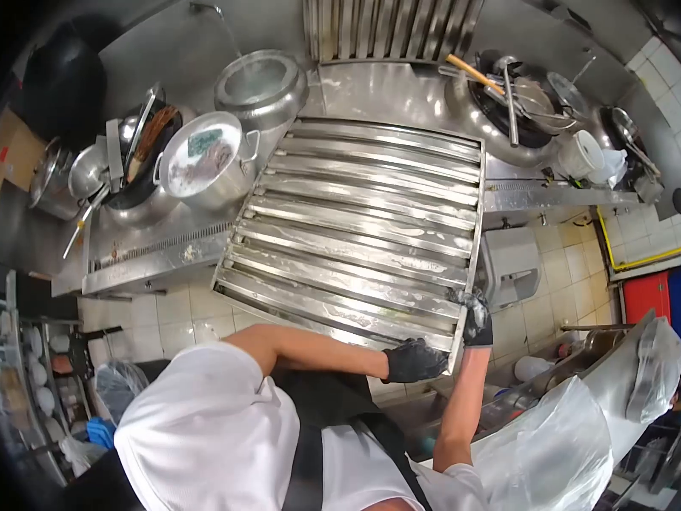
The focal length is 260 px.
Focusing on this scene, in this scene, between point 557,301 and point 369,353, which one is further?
point 557,301

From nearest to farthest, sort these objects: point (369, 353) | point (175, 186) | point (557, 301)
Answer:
point (369, 353) < point (175, 186) < point (557, 301)

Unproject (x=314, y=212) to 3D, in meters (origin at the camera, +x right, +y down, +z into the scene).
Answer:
(-0.068, -0.109, 0.663)

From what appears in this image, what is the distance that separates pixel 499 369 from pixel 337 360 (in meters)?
1.479

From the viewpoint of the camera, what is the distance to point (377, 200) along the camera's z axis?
638mm

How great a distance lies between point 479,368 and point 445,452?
187 millimetres

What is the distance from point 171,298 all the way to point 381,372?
1668 mm

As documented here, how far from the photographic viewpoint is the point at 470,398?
0.407 meters

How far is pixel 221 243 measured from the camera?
2.404 ft

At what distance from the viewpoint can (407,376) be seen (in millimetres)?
443

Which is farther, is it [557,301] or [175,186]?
[557,301]

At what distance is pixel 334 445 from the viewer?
19.8 cm

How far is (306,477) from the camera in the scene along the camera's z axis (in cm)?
14.3

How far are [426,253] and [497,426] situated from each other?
0.684 meters

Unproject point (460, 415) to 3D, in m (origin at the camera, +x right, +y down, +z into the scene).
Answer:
(0.225, 0.309, 0.393)

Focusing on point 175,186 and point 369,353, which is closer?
point 369,353

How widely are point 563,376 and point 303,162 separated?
57.52 inches

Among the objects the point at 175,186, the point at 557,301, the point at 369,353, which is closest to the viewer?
the point at 369,353

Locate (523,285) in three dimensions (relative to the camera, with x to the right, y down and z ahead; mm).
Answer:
(987, 157, 1162)

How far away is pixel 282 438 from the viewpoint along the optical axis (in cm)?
17.0

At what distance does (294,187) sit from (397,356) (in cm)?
51.5

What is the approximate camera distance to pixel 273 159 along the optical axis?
78.9cm

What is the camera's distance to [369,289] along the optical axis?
56.1 cm
